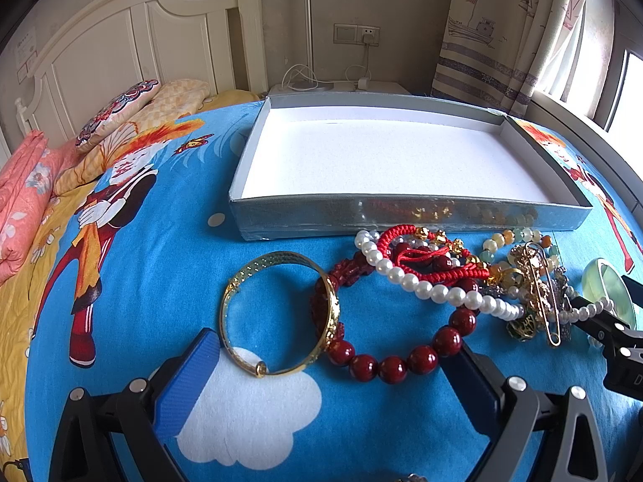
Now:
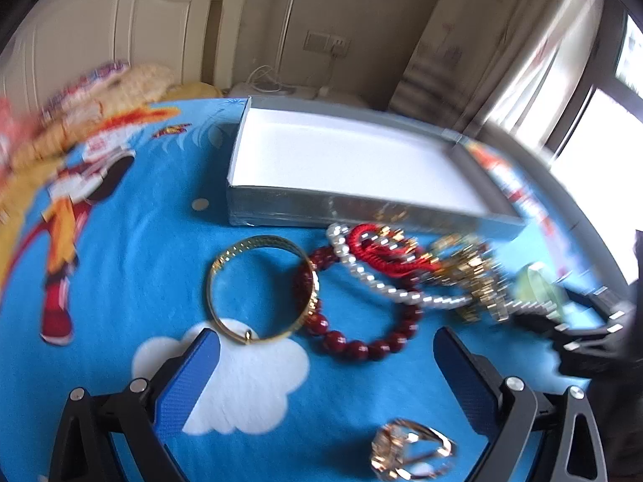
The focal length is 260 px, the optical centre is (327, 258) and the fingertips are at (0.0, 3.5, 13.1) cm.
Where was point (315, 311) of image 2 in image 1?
[335, 339]
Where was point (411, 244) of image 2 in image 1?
[457, 245]
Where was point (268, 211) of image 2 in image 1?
[282, 223]
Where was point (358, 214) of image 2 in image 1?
[392, 215]
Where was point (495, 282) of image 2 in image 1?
[560, 285]
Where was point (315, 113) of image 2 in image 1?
[342, 105]
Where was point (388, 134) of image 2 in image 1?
[428, 120]
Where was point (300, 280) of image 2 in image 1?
[316, 303]
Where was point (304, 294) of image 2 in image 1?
[320, 320]
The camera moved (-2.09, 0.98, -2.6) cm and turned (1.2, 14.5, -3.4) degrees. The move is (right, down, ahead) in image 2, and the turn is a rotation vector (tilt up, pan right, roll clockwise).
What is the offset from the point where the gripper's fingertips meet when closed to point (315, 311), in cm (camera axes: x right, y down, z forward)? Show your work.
Match in image 1: (335, 339)
Lens distortion: small
Corrected for the turn = (335, 339) rotated by (-1.2, -14.5, 3.4) degrees = (263, 346)
Shift in x = 263 - 315 = -52 px
Pixels from centre = 263 - 327 = -64 px
Depth = (focal length * move right - pixels from centre * move ahead) / shift = (260 * (-2.09) - (-64) * (-2.6)) / (-52) = (-543.4 - 166.4) / (-52) = -709.8 / (-52) = 13.6 cm
Right of the camera = (x - centre x) * depth / focal length = (315 - 327) * 13.6 / 260 = -0.6 cm
Down from the camera = (y - centre y) * depth / focal length = (311 - 258) * 13.6 / 260 = 2.8 cm
Offset = (right, down, depth) - fingertips = (-0.6, 2.8, 13.6) - (0.0, 3.5, 13.1) = (-0.6, -0.7, 0.5) cm
If I closed now, would that point be between the fingertips? maybe
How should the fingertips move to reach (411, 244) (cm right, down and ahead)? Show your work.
Match in image 1: (457, 245)
Lens distortion: too large to triangulate
Depth ~ 17.5 cm
Right of the camera ~ 5.9 cm
Down from the camera ~ -1.0 cm
Offset = (right, down, depth) - fingertips = (5.9, -1.0, 17.5) - (0.0, 3.5, 13.1) = (5.9, -4.5, 4.4) cm
If I closed now, would that point be between the fingertips? no
